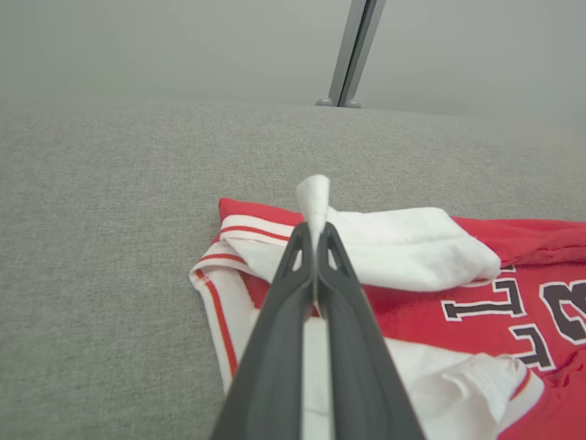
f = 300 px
By my estimate, point x=458, y=271 is 147 mm from the camera.
The scene depth at point x=83, y=26 is 487 mm.
Between point x=528, y=209 and point x=104, y=333, the nearer to the camera turns out to be point x=104, y=333.
Point x=251, y=255 sits 157 mm from the camera.
Looking through the camera, point x=110, y=318 is about 160 mm away.
